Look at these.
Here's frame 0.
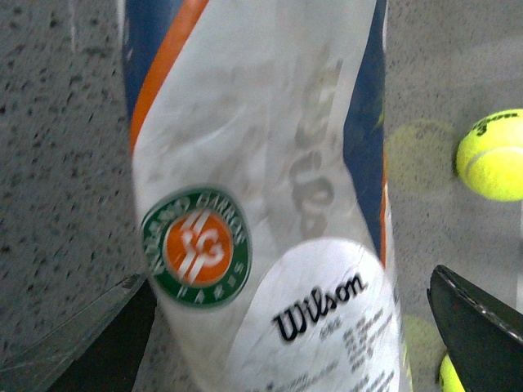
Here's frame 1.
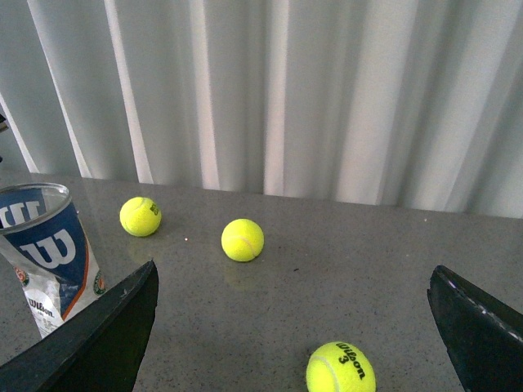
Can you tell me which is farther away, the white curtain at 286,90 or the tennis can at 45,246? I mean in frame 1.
the white curtain

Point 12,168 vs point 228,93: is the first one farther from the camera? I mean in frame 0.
yes

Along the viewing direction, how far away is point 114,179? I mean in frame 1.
79.0 cm

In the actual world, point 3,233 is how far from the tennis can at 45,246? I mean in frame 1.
3.0 cm

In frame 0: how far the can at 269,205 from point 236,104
2.5 cm

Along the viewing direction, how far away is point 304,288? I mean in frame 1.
47.9 cm

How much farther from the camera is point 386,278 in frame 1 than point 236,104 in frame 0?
43.0 cm

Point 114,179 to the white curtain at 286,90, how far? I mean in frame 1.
47.5 cm

